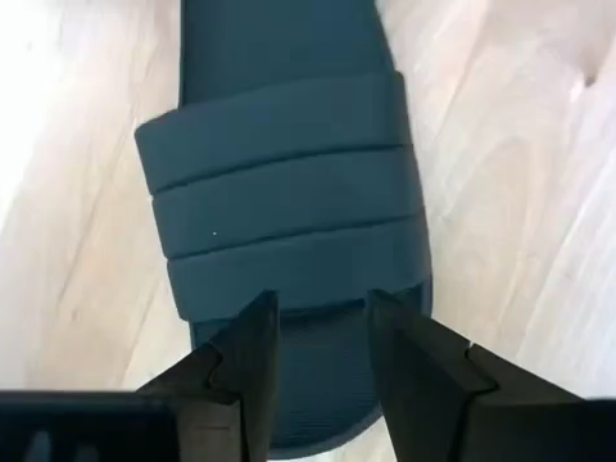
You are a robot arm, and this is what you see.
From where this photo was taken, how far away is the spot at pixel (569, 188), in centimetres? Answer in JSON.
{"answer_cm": 17.8}
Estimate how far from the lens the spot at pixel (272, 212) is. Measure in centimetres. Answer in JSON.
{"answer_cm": 14.1}
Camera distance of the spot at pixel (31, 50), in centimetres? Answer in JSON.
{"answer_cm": 20.8}
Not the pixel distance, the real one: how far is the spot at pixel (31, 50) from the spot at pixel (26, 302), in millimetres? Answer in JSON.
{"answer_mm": 132}
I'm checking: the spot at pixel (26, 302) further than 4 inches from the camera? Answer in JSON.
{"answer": true}
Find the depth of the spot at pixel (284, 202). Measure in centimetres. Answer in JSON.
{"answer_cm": 14.1}
